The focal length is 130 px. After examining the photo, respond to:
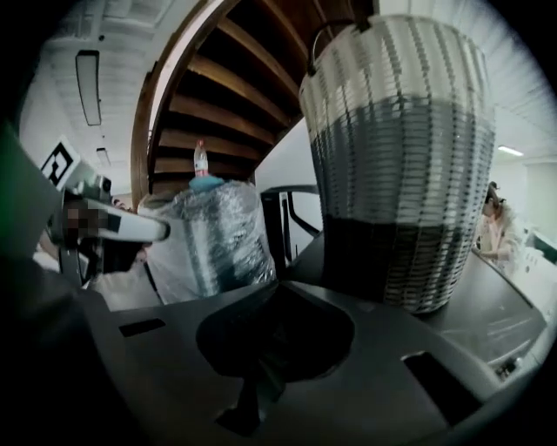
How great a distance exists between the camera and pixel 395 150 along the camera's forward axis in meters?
0.115

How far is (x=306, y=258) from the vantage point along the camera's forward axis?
36.1 cm

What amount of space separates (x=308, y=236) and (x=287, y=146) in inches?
43.50

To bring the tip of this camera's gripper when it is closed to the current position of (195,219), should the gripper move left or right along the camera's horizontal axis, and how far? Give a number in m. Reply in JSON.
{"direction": "left", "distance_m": 0.269}

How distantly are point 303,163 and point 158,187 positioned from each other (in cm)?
158.4

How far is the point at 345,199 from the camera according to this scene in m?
0.196

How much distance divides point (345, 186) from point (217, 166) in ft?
5.134

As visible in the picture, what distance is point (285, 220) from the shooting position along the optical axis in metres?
1.095

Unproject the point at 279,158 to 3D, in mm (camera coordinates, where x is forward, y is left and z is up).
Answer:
(1555, -1, 755)

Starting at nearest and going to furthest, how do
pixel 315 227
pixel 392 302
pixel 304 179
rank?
pixel 392 302, pixel 315 227, pixel 304 179

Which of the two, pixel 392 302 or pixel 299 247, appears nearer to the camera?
pixel 392 302

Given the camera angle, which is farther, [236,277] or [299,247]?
[299,247]

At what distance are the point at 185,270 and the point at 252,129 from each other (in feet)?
4.444

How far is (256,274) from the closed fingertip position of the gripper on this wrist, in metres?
0.589

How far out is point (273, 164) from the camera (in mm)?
1614

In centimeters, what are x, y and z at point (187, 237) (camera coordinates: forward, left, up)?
(38.6, 30.7, -5.9)

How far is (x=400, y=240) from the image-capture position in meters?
0.136

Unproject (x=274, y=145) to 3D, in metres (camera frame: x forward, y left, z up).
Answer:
(1.517, 0.064, 0.931)

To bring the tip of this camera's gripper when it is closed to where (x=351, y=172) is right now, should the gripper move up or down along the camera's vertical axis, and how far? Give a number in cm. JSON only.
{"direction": "up", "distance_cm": 12.3}

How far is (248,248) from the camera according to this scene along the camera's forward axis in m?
0.570

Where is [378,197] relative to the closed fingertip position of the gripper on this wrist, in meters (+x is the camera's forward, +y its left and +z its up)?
(0.042, -0.137, 0.082)

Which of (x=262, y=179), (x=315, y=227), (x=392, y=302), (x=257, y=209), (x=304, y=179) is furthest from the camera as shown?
(x=262, y=179)

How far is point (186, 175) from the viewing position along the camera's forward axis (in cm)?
126.2

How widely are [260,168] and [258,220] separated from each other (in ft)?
4.233

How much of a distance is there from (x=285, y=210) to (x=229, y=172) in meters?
0.974

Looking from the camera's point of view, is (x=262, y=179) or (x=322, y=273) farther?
(x=262, y=179)

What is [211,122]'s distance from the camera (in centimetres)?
83.5
